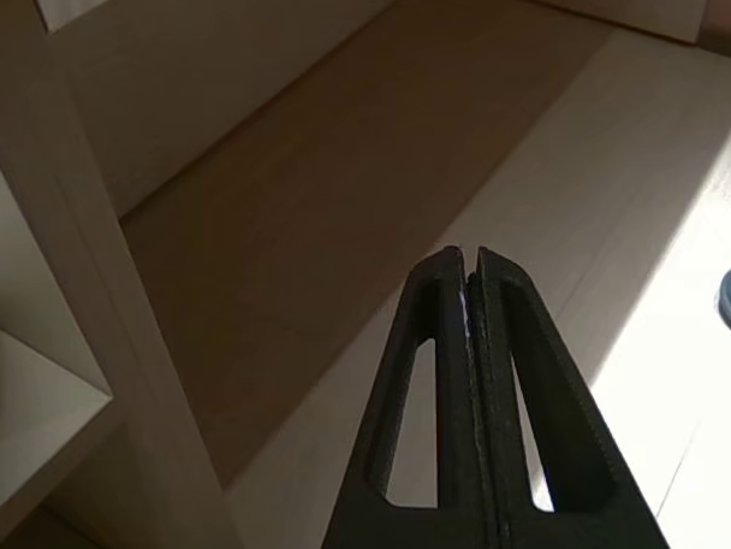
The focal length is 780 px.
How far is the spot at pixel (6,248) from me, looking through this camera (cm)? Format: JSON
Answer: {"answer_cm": 33.2}
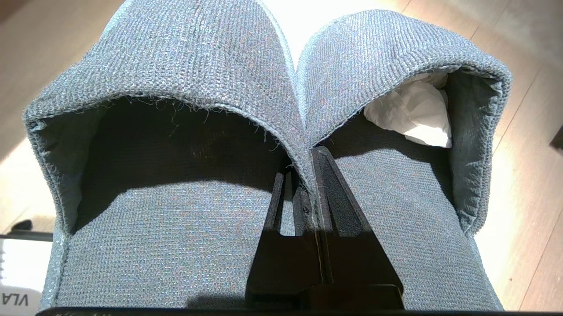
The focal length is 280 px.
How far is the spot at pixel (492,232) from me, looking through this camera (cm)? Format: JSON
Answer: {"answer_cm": 65.1}
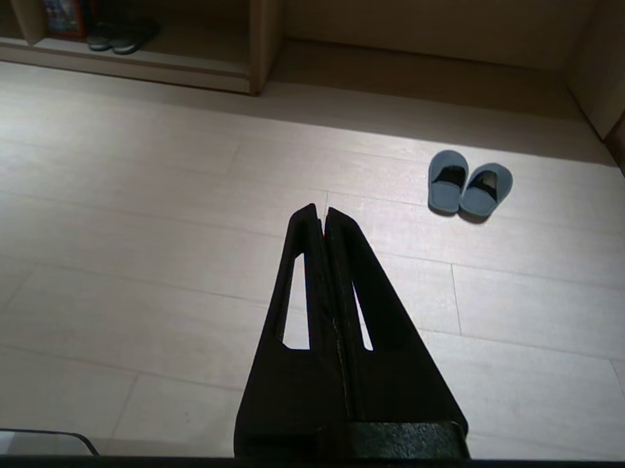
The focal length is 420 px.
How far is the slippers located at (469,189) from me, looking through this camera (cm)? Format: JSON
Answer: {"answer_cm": 116.5}
